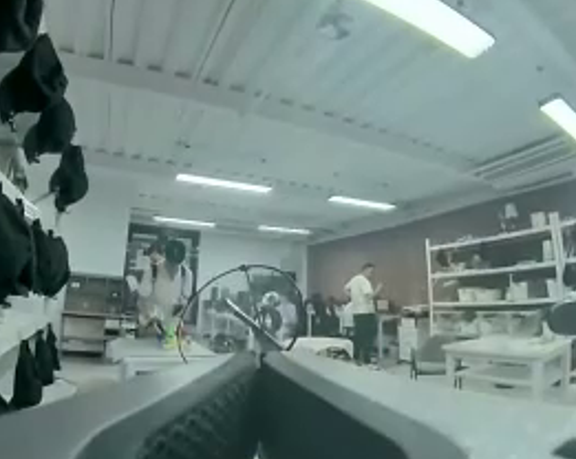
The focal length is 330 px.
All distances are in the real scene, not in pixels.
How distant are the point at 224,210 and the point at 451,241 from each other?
11.324 feet

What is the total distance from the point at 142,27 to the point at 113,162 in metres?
2.45

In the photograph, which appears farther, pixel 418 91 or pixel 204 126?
pixel 204 126

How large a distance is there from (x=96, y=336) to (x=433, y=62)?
16.992 ft

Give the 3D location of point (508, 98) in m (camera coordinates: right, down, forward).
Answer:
(2.079, -1.160, 2.688)

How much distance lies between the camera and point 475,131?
3.36 metres

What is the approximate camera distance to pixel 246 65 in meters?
2.36

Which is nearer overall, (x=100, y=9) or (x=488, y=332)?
(x=100, y=9)

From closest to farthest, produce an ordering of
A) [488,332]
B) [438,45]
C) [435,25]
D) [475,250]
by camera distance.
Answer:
[435,25], [438,45], [488,332], [475,250]

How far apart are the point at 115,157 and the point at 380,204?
382.4cm

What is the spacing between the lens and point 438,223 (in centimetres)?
506.9

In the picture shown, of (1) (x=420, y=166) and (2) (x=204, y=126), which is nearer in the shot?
(2) (x=204, y=126)

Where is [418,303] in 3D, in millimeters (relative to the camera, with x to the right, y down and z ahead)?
(2033, 1170, 5094)

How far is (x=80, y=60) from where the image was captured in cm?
203.6

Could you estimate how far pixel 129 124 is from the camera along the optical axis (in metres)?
3.18

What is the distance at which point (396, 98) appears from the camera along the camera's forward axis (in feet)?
9.22

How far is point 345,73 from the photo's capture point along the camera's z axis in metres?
2.48

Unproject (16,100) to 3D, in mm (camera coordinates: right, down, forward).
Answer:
(-614, -284, 574)

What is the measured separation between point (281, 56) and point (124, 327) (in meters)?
4.17

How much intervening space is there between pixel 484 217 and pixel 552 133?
1552 mm

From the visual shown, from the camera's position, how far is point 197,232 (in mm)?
5043

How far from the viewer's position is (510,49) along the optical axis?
2.06m

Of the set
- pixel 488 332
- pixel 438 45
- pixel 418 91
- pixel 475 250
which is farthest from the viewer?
pixel 475 250
